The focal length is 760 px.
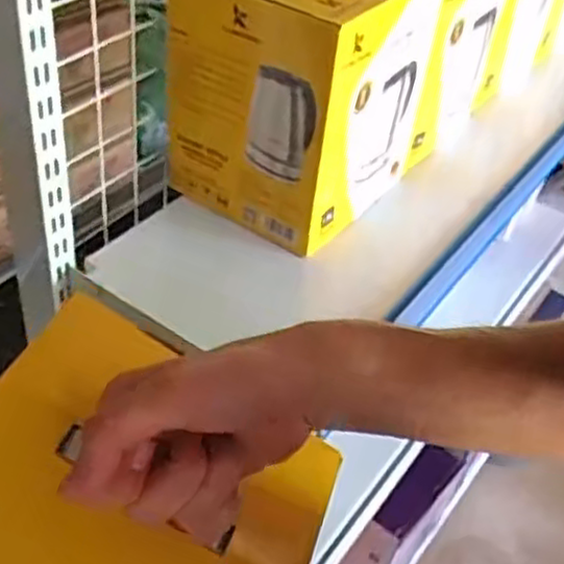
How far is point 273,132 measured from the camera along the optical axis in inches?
28.39

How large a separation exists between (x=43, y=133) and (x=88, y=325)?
0.253m

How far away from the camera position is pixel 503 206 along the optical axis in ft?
2.921

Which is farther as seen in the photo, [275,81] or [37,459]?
[275,81]

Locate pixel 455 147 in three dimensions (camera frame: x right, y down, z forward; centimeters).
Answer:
(23.4, -18.2, 104.2)

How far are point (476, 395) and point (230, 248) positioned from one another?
473 millimetres

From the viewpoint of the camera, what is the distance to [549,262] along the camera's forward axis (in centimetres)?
167.2

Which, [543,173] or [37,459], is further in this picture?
[543,173]

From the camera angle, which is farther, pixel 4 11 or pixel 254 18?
pixel 254 18

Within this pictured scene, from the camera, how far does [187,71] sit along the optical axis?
757 mm

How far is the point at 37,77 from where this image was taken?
59.6 centimetres

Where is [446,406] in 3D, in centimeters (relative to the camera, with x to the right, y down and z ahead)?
(8.7, 6.6, 40.8)

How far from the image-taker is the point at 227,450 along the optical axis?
1.201 feet

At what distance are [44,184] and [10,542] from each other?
0.376 m

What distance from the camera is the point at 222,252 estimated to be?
84.1 cm

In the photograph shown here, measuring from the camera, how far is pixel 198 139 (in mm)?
784

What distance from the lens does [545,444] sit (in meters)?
0.435

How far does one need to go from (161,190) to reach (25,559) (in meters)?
0.526

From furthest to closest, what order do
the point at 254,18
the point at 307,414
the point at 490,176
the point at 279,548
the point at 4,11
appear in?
the point at 490,176 → the point at 254,18 → the point at 4,11 → the point at 279,548 → the point at 307,414

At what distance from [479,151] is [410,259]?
0.217 meters

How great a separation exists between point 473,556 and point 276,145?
1252mm

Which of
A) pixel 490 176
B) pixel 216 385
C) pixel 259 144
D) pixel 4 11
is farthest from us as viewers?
pixel 490 176

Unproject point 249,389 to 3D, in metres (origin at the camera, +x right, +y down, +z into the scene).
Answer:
(-0.015, 0.048, 0.341)
